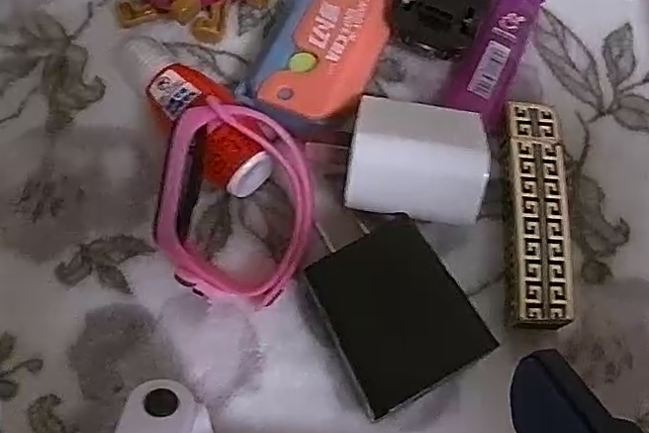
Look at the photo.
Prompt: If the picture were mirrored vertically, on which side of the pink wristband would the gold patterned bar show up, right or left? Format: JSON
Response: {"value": "right"}

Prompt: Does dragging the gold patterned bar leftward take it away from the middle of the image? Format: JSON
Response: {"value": "no"}

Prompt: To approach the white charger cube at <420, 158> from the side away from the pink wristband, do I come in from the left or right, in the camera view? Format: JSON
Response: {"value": "right"}

